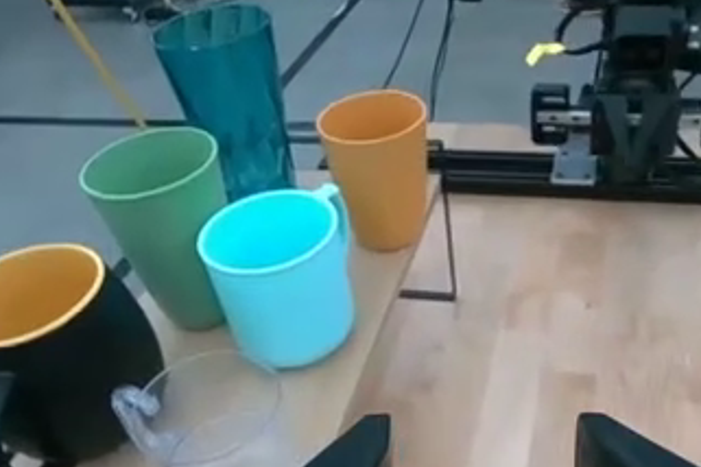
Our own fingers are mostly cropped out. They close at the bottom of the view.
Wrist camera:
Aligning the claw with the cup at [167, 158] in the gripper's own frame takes 178 mm left and 3 mm up.
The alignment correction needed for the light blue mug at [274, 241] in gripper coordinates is 108 mm left and 48 mm down.
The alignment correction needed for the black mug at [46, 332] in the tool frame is 197 mm left and 65 mm down.
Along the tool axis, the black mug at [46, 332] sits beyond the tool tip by 229 mm.
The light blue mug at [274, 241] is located 372 mm from the end effector's fingertips.
